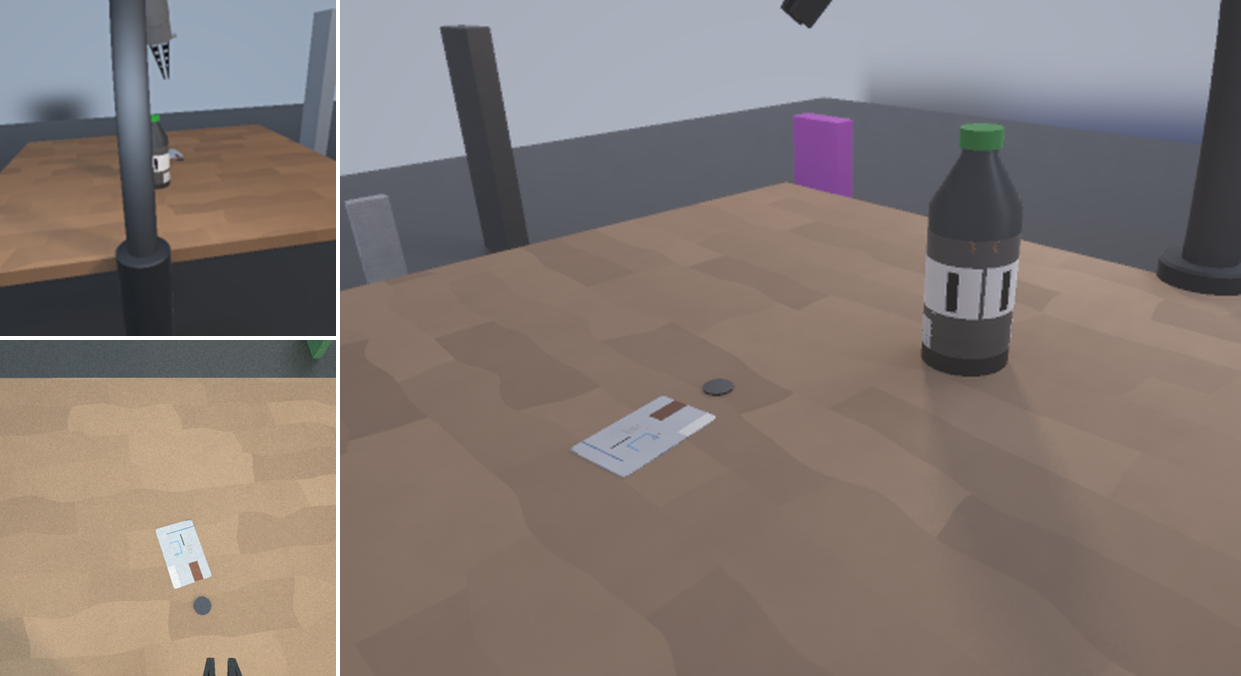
Pixel x=102, y=523 and pixel x=126, y=342: which of them is farther from the lens?
Pixel x=126, y=342.

The card located at x=182, y=553 and pixel x=40, y=395: which of them is farther from the lens?
Pixel x=40, y=395.

Pixel x=126, y=558 and pixel x=294, y=478: which of them is farther from the lens?
Pixel x=294, y=478.

Pixel x=335, y=398 and pixel x=315, y=539: which of them is farther from the lens?
Pixel x=335, y=398.

